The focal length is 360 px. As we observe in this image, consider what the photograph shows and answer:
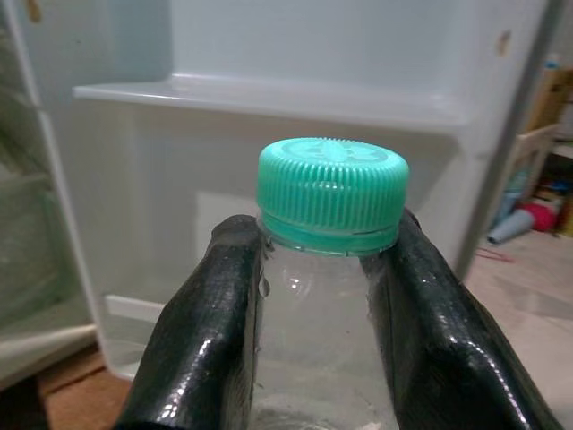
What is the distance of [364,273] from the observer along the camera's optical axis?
7.7cm

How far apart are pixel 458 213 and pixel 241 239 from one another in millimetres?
230

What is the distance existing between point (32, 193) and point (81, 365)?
0.850 ft

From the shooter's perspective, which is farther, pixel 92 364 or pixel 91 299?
pixel 92 364

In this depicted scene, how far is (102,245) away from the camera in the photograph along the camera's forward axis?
0.37m

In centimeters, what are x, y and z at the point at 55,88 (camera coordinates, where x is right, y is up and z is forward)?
(-18.7, 10.2, 28.7)

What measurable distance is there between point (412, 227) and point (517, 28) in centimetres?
19.4

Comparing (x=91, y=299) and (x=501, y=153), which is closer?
(x=501, y=153)

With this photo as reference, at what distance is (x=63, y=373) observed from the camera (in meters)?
0.52

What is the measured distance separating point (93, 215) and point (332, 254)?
34.4 centimetres

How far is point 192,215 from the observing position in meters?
0.39

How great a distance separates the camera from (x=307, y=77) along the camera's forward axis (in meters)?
0.30

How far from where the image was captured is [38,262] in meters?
0.53

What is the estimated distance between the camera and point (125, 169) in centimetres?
36.6

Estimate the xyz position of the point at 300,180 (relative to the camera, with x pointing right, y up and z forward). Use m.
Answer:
(0.003, 0.006, 0.066)

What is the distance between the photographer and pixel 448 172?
0.26 metres

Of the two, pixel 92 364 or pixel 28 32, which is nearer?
pixel 28 32
